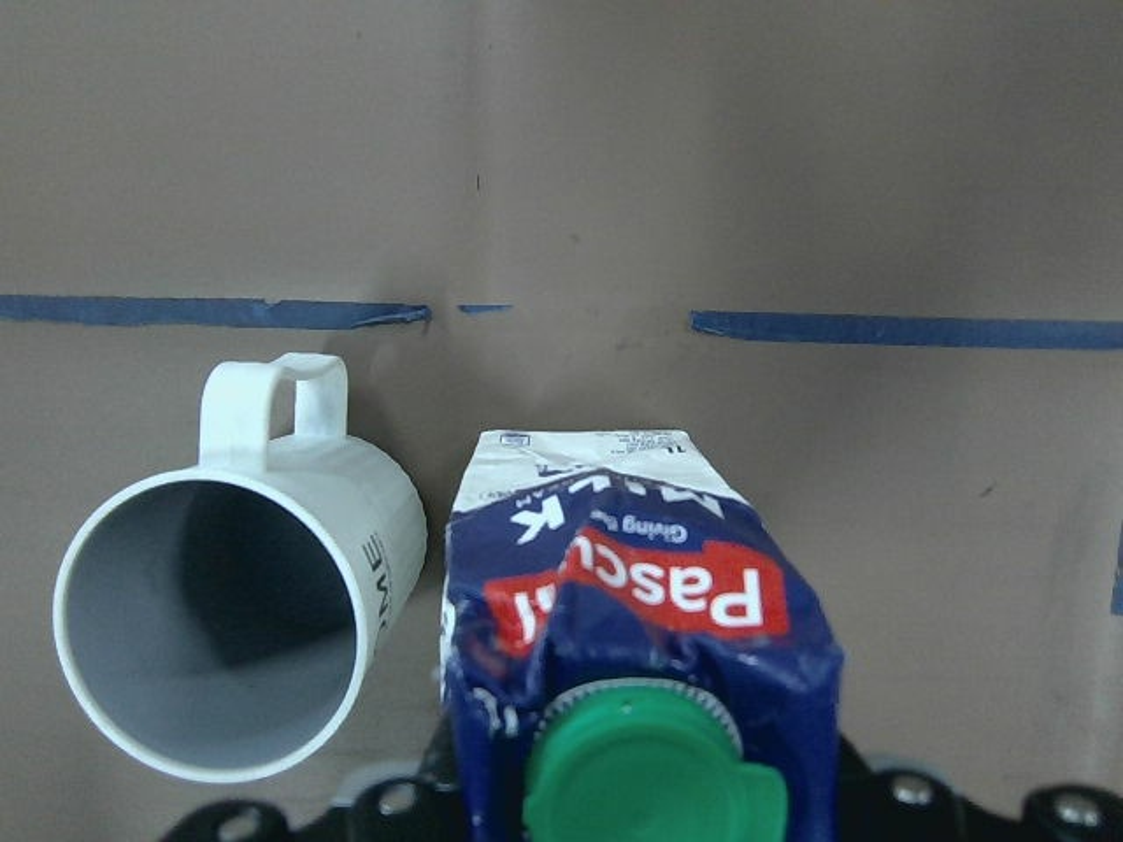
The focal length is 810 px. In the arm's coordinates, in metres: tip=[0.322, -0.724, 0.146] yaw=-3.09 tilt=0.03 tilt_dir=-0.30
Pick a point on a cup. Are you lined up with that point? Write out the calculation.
Cup: pixel (232, 588)
Where the gripper would land: (611, 549)
Error right in the image ≈ -0.133 m
Error up in the image ≈ -0.007 m
Image right, in the arm's axes = (cos(yaw), sin(yaw)) = (cos(-3.09), sin(-3.09)) = (-0.999, -0.052)
Image up, in the arm's axes = (-sin(yaw), cos(yaw)) = (0.052, -0.999)
Move = error right * image right + error up * image up = -0.133 * (-0.999, -0.052) + (-0.007) * (0.052, -0.999) = (0.133, 0.014) m
New position = tip + move = (0.322, -0.724) + (0.133, 0.014) = (0.455, -0.710) m
Distance to move = sqrt(0.133^2 + 0.014^2) = 0.134 m
Lined up (within 0.02 m)? 0.134 >= 0.02, so no
